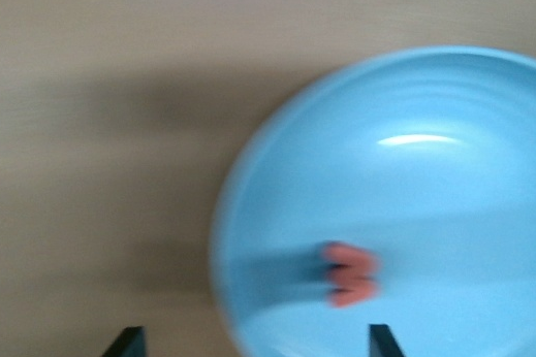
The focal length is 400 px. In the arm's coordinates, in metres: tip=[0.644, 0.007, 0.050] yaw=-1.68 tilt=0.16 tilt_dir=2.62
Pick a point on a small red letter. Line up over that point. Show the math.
Small red letter: pixel (350, 273)
Spot straight below the gripper: (267, 285)
Error right in the picture ~ 0.042 m
Error up in the picture ~ 0.005 m
Picture right, in the arm's axes = (cos(yaw), sin(yaw)) = (cos(-1.68), sin(-1.68)) = (-0.109, -0.994)
Picture up, in the arm's axes = (-sin(yaw), cos(yaw)) = (0.994, -0.109)
Move = error right * picture right + error up * picture up = 0.042 * (-0.109, -0.994) + 0.005 * (0.994, -0.109) = (0.000, -0.042) m
Goal = tip + move = (0.644, 0.007) + (0.000, -0.042) = (0.644, -0.035) m
Length of the move = sqrt(0.000**2 + (-0.042)**2) = 0.042 m
Lined up to begin with (within 0.02 m)? 0.042 >= 0.02, so no
